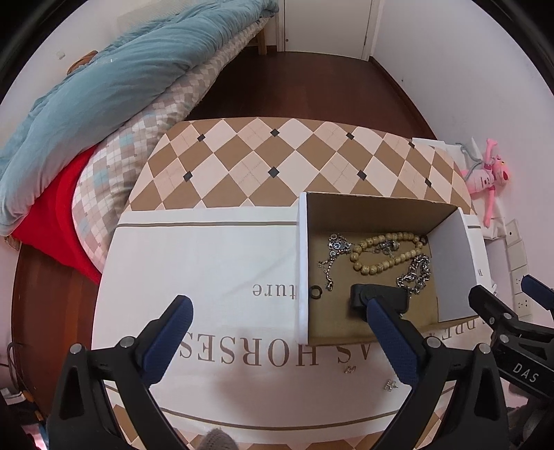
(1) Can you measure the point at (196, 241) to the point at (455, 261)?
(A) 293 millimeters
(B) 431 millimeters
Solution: A
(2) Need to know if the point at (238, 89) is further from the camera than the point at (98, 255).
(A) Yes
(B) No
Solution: A
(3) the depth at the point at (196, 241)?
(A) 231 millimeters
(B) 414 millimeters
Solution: A
